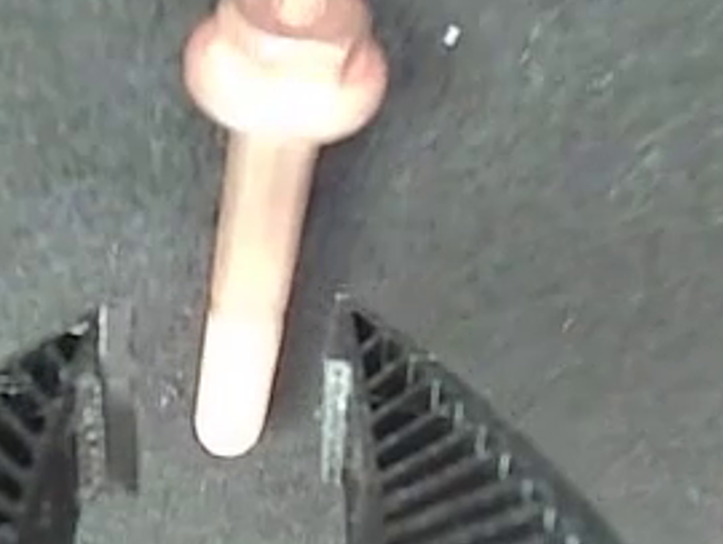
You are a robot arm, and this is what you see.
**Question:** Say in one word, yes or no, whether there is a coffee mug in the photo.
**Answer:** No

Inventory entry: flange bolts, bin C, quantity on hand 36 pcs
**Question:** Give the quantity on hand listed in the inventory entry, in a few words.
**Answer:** 36 pcs

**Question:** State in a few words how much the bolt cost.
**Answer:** Can't tell from the photo.

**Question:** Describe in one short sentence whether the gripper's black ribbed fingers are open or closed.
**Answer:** The gripper's fingers are open, with a gap between them.

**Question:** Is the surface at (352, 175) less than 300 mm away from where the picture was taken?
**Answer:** yep

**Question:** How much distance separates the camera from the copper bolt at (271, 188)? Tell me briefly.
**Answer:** It's 134 mm away.

